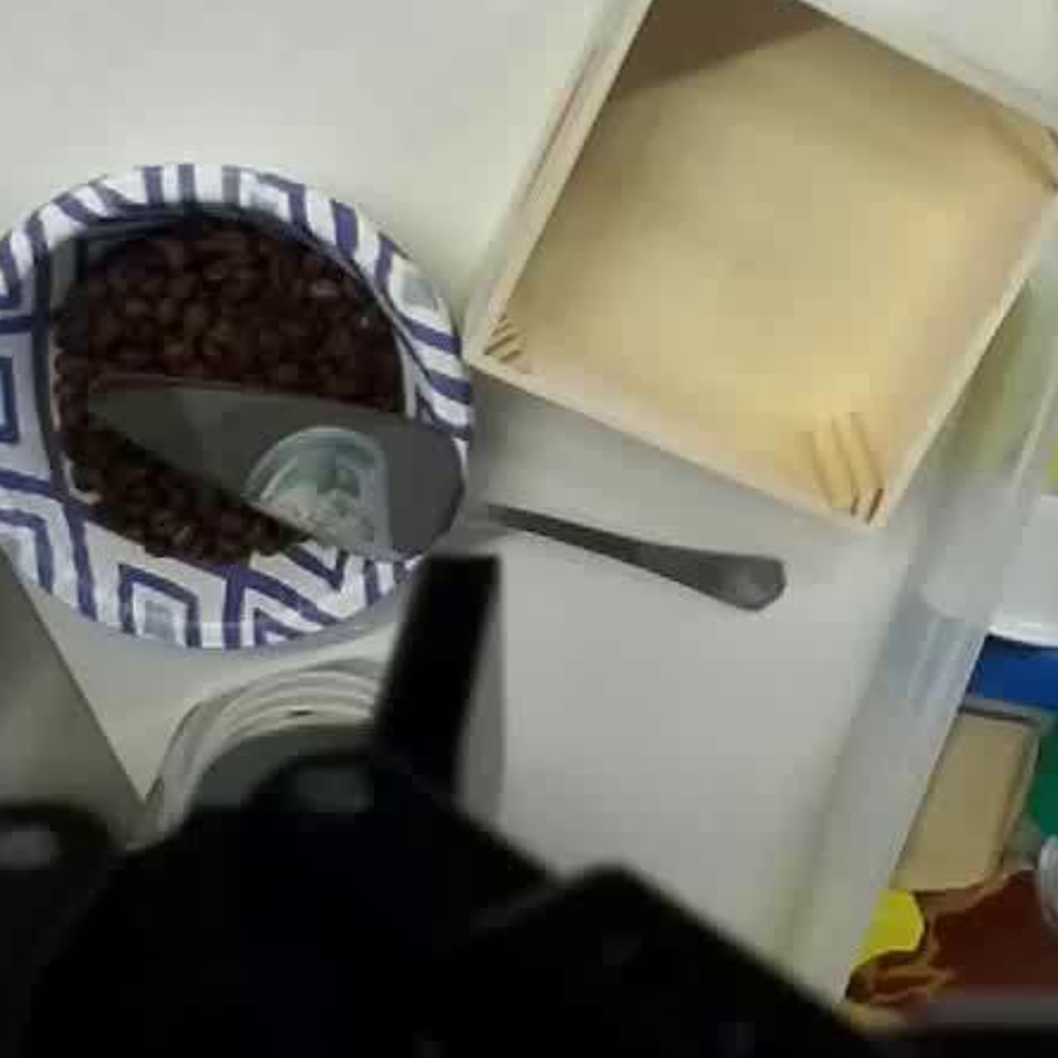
true width of the square wooden box - 14.3 cm
measured depth of the square wooden box - 53.2 cm
the flat-bladed utensil distance from lens - 53.0 cm
